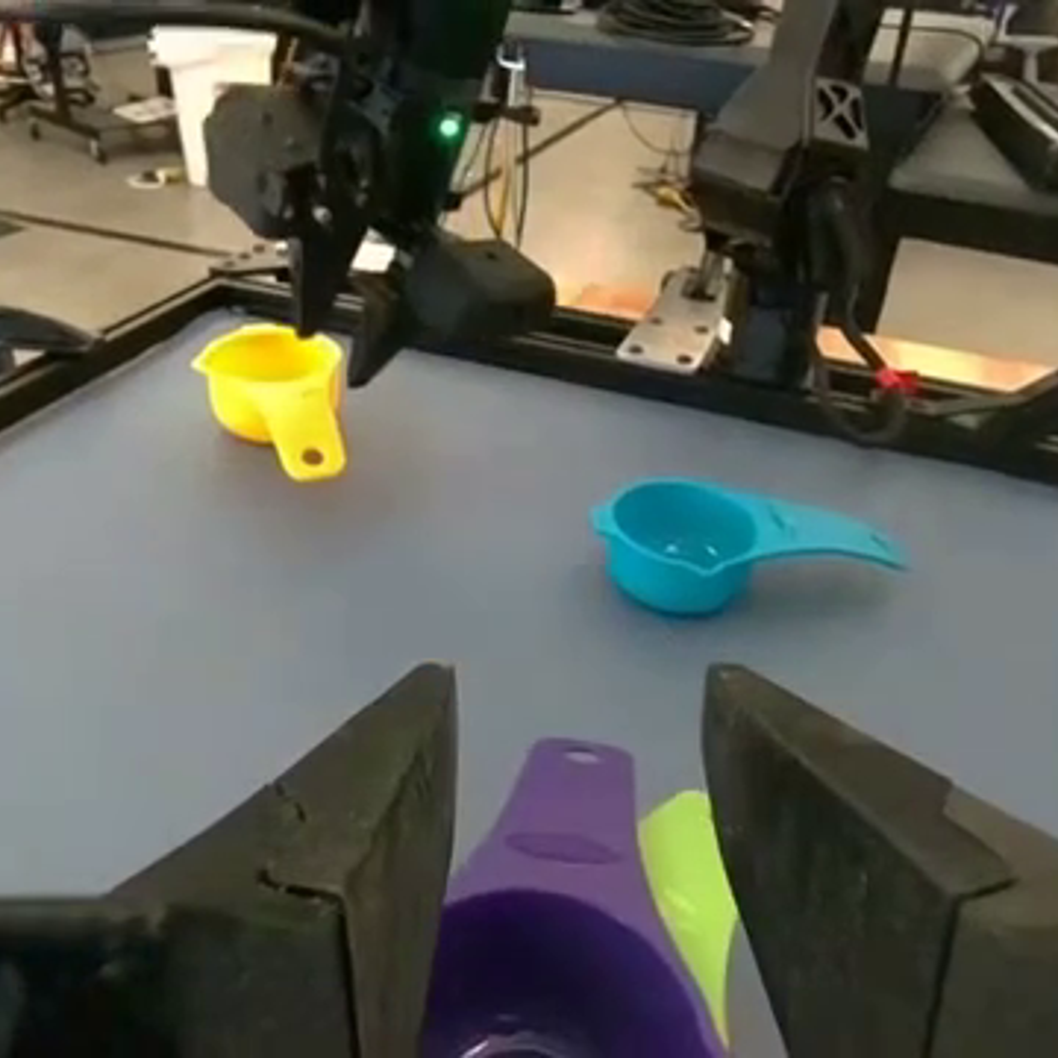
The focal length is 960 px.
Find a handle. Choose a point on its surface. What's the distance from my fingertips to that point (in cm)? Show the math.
Where the fingertips would meet: at (584, 705), depth ≈ 11.0 cm
Handle: at (301, 415), depth ≈ 46.6 cm
Forward = object depth - fingertip depth = 46.6 - 11.0 = 35.6 cm
Right of the fingertips ≈ -10.5 cm
Down from the fingertips ≈ -7.9 cm
Distance = √(forward² + right² + down²) = √(35.6² + (-10.5)² + (-7.9)²) = 37.9 cm
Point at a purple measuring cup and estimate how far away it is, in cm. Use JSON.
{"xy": [556, 983], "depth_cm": 21.7}
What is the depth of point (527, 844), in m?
0.228
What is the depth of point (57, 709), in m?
0.344
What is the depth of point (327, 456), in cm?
47.6
